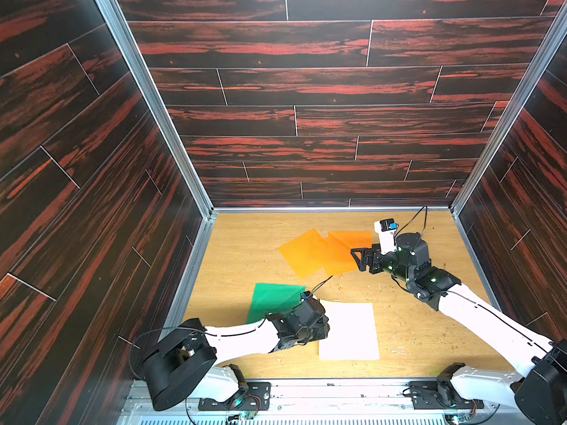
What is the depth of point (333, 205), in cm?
128.3
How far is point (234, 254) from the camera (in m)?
1.080
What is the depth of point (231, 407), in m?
0.660
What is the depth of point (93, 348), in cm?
64.0
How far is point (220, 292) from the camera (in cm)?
97.5
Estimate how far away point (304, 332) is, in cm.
70.2
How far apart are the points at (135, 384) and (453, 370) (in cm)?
91.3
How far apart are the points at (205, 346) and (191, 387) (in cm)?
6.7
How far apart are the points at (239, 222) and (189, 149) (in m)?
0.360
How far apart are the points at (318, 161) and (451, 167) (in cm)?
55.8
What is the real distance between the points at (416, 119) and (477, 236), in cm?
56.4
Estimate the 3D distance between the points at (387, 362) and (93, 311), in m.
0.826
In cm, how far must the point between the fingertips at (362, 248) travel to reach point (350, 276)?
24.7
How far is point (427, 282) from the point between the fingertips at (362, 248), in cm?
25.3
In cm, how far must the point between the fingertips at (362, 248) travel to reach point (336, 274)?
25.8
